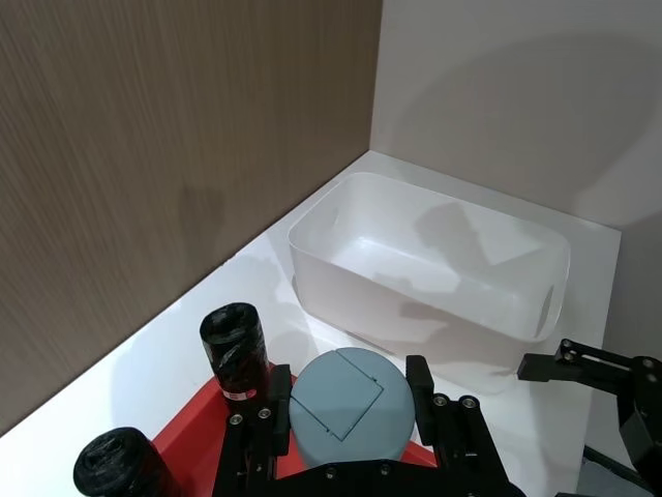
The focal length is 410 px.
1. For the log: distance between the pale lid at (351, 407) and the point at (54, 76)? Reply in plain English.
The point at (54, 76) lies at a distance from the pale lid at (351, 407) of about 35.0 cm.
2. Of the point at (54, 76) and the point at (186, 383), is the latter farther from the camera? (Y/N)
Y
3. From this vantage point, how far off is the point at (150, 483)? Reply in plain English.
The camera is separated from the point at (150, 483) by 25.8 cm.
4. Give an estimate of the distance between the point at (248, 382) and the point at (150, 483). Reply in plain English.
Taking depth into account, the point at (248, 382) and the point at (150, 483) are 10.0 cm apart.
